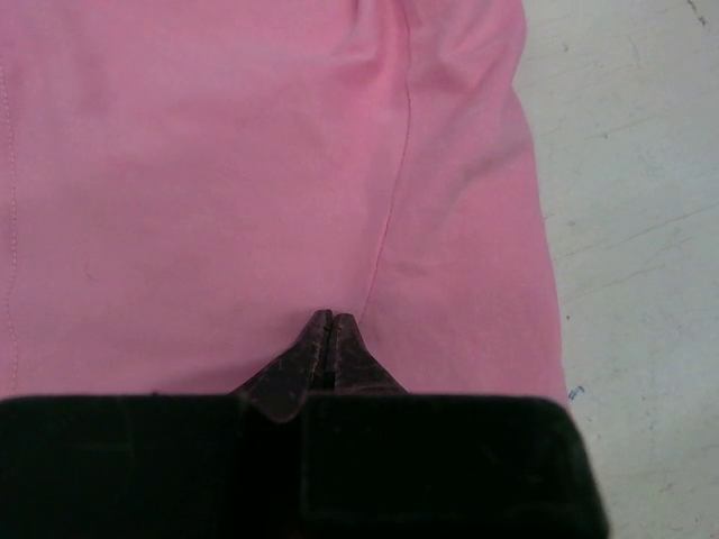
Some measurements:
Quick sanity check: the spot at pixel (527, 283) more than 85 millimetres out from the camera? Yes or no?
Yes
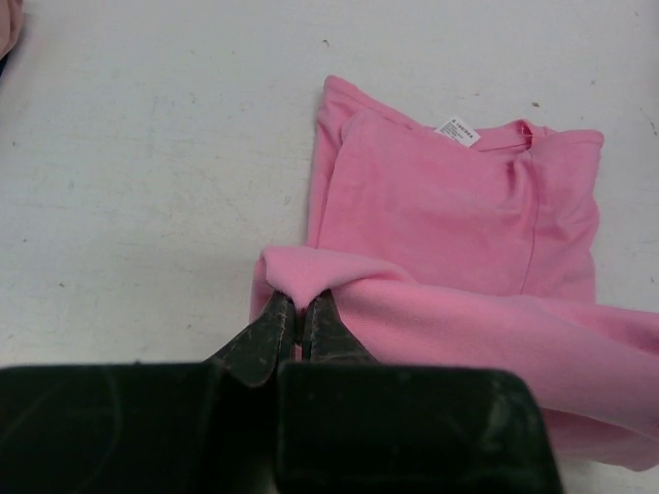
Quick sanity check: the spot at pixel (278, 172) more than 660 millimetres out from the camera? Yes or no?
No
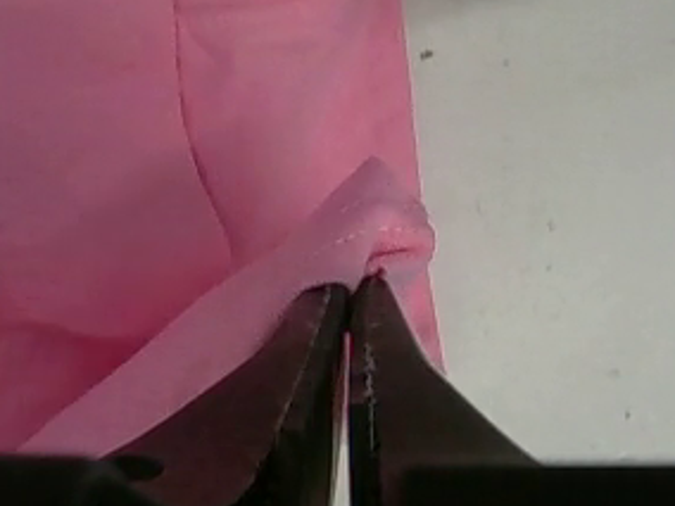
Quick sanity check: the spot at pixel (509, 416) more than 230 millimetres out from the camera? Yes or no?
Yes
